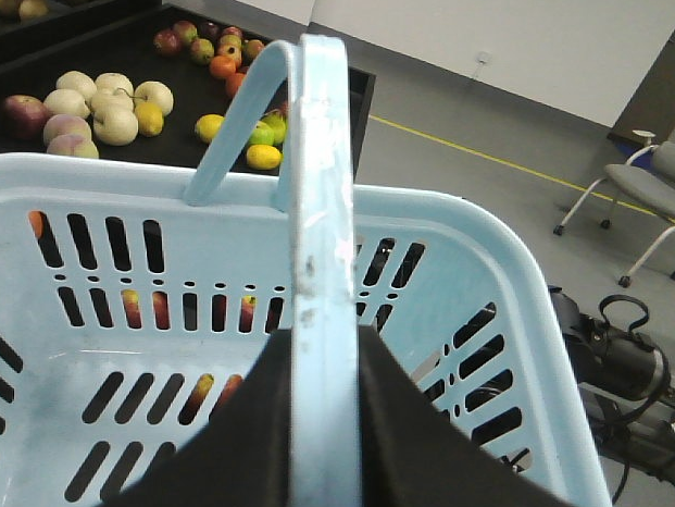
Pick the farther one: pixel (12, 287) or pixel (207, 41). Tell me briefly. Pixel (207, 41) lies farther out.
Pick the farther one: pixel (407, 348) or the basket at (466, 252). Tell me briefly. Pixel (407, 348) lies farther out.
Guess how far pixel (465, 250) is from the lens. Tell me briefly. It's 268 mm away.
Let me know the depth of pixel (29, 222). Tell me briefly. Roughly 256 mm.
Checking: how far is pixel (489, 431) from my camera right now? Tell me briefly. Its depth is about 264 mm.
